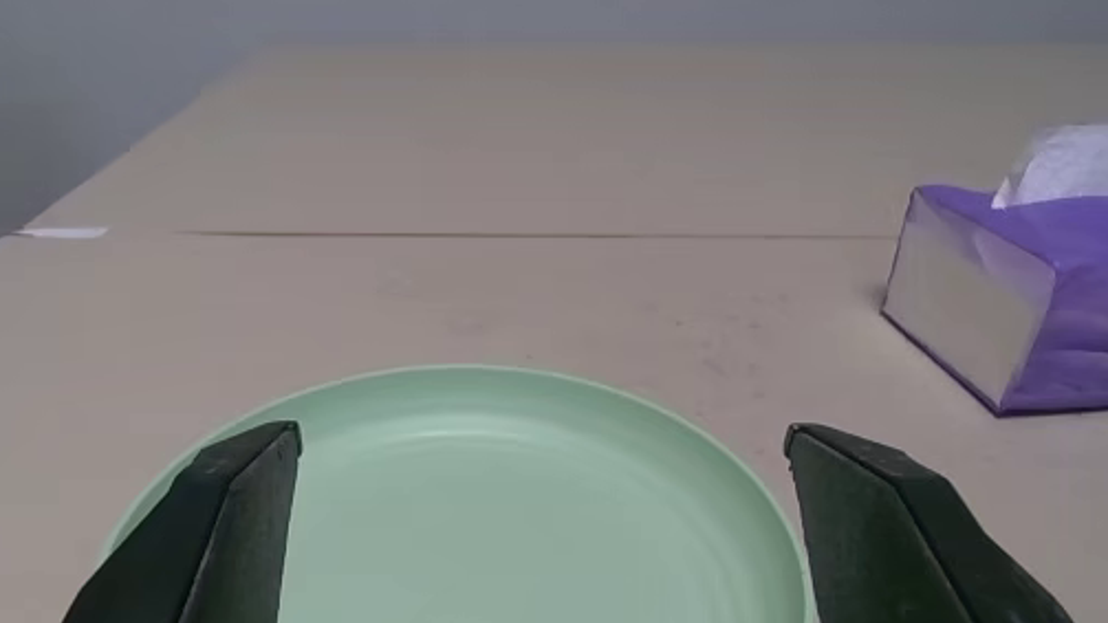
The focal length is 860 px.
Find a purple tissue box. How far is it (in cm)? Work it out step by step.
Location: (1047, 304)
Edge pixels: (1035, 205), (1035, 410)
Apparent span = 410 − 205 = 205 px
Physical span ≈ 7.7 cm
Depth = focal length × physical span ÷ apparent span = 860 × 7.7 ÷ 205 = 32.3 cm
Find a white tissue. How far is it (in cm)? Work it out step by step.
Location: (1102, 157)
Edge pixels: (1089, 127), (1091, 195)
Apparent span = √((1091 − 1089)² + (195 − 127)²) = 68 px
Physical span ≈ 2.7 cm
Depth = focal length × physical span ÷ apparent span = 860 × 2.7 ÷ 68 = 34.1 cm
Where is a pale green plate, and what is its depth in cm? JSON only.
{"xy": [538, 575], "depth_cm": 24.8}
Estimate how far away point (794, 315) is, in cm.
40.0
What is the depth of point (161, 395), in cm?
34.9
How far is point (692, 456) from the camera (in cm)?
27.5
